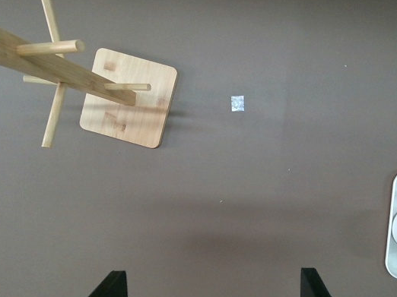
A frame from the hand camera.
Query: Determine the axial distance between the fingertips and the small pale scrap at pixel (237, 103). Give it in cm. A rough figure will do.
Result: 42 cm
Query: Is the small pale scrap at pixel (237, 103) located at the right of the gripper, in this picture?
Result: yes
